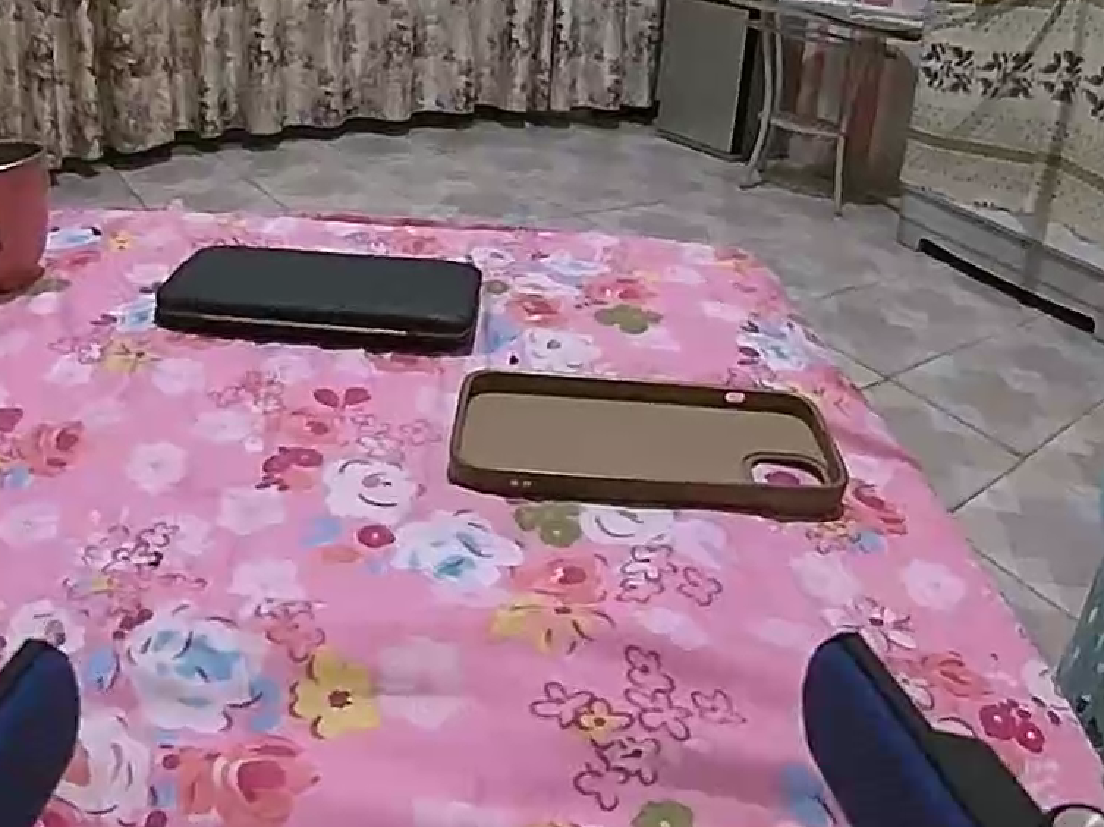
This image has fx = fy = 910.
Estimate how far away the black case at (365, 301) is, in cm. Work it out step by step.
Actual span ≈ 15.5 cm
Endpoints: (159, 287), (478, 309)
Span in the image = √((478 - 159)² + (309 - 287)²) = 320 px
Distance = focal length · actual span / span in the image = 910 · 15.5 / 320 = 44.1 cm
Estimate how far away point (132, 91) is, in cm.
227.9
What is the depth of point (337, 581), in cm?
26.7
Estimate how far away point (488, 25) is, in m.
2.731
